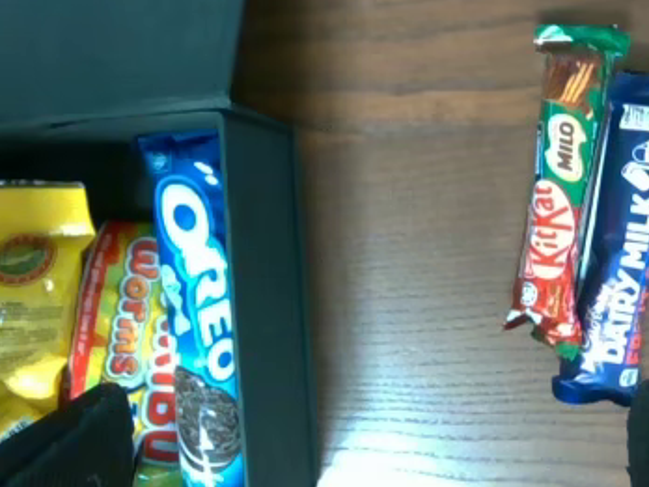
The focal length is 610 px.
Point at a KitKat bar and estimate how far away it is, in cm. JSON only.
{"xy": [582, 49], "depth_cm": 25.3}
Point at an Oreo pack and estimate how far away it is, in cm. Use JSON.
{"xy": [179, 153], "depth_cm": 26.7}
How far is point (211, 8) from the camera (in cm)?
23.5
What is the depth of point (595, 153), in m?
0.25
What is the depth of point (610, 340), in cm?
25.3
